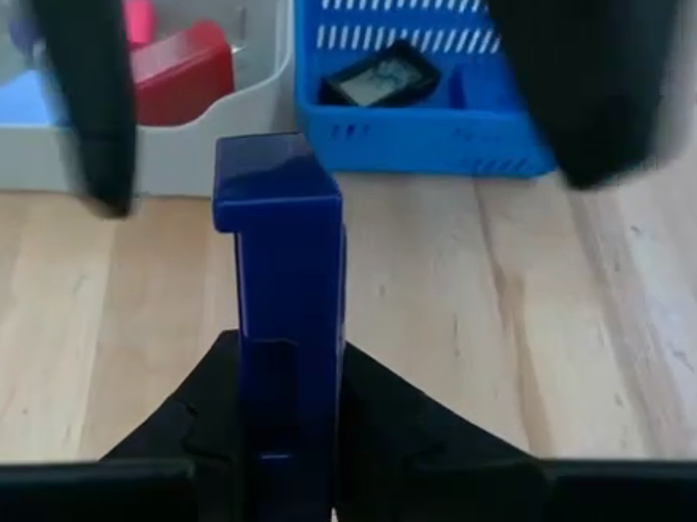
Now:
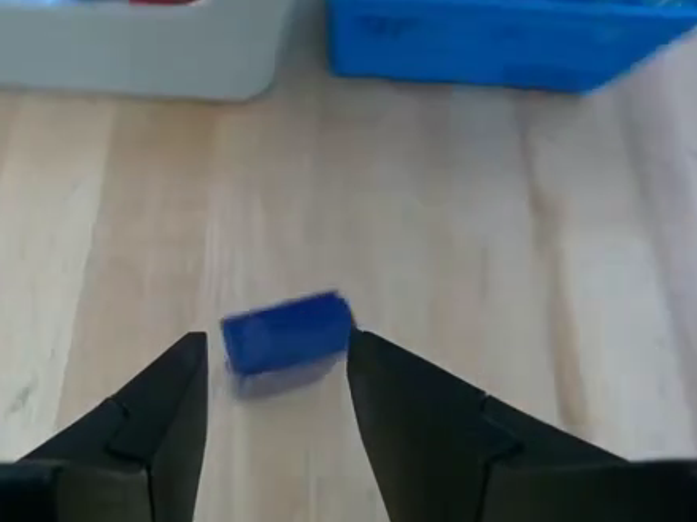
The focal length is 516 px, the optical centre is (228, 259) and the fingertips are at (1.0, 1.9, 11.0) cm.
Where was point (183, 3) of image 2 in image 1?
[182, 124]
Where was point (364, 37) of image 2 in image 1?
[335, 142]
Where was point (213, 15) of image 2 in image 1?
[206, 132]
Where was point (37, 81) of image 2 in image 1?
[46, 186]
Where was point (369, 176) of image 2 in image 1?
[347, 261]
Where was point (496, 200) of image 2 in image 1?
[459, 276]
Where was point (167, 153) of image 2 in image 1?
[166, 246]
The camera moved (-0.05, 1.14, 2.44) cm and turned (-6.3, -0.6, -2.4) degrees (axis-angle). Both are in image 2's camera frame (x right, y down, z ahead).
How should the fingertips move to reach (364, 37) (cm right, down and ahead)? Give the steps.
Match in image 1: (335, 142)
Lens distortion: small
Without the rotation = (335, 142) rotated by (6.3, 0.6, 2.4) degrees = (350, 85)
Shift in y = 85 - 37 = 48 px
Pixels from centre = 85 - 259 = -174 px
Depth = (focal length * move down - pixels from centre * move ahead) / shift = (516 * 1.14 - (-174) * 2.44) / 48 = (588.24 - (-424.56)) / 48 = 1012.8 / 48 = 21.1 cm
Right of the camera = (x - centre x) * depth / focal length = (364 - 228) * 21.1 / 516 = 5.6 cm
Down from the camera = (y - centre y) * depth / focal length = (37 - 259) * 21.1 / 516 = -9.1 cm
From the fingertips = (right, down, depth) - fingertips = (5.6, -9.1, 21.1) - (1.0, 1.9, 11.0) = (4.6, -11.0, 10.1) cm
Would the fingertips close on that exact spot? no
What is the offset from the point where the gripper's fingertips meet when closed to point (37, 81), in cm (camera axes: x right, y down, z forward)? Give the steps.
Match in image 1: (46, 186)
Lens distortion: small
Without the rotation = (46, 186) rotated by (6.3, 0.6, 2.4) degrees = (52, 120)
Shift in y = 120 - 81 = 39 px
Pixels from centre = 120 - 259 = -139 px
Depth = (focal length * move down - pixels from centre * move ahead) / shift = (516 * 1.14 - (-139) * 2.44) / 39 = (588.24 - (-339.16)) / 39 = 927.4 / 39 = 23.8 cm
Right of the camera = (x - centre x) * depth / focal length = (37 - 228) * 23.8 / 516 = -8.8 cm
Down from the camera = (y - centre y) * depth / focal length = (81 - 259) * 23.8 / 516 = -8.2 cm
From the fingertips = (right, down, depth) - fingertips = (-8.8, -8.2, 23.8) - (1.0, 1.9, 11.0) = (-9.8, -10.1, 12.8) cm
Would the fingertips close on that exact spot? no
